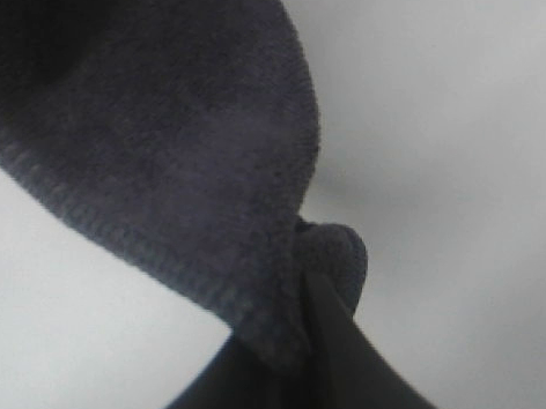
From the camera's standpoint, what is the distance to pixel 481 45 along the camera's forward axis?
12.92 inches

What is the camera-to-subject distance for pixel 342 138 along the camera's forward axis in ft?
1.070

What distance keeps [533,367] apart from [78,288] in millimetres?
244

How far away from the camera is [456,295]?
1.018ft

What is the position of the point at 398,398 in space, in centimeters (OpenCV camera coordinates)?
(1.6, 2.5, 7.6)

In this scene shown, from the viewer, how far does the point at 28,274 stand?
1.072 ft

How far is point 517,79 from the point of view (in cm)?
32.4

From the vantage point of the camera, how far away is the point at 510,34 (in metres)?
0.328

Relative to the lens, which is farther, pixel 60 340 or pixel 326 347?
pixel 60 340

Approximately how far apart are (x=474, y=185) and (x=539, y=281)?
60 mm

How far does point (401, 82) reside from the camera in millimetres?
328

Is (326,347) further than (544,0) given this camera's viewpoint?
No

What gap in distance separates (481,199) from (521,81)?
2.86 inches

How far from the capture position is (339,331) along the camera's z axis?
0.306ft

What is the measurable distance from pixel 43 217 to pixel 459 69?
0.251 m

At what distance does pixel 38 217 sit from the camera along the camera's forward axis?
331mm

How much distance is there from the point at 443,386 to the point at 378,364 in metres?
0.242

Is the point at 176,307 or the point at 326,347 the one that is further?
the point at 176,307

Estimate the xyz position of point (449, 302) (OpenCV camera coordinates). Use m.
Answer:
(0.094, 0.052, 0.310)

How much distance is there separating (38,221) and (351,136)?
7.14 inches

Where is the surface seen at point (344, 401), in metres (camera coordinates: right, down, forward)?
(0.009, 0.025, 0.075)
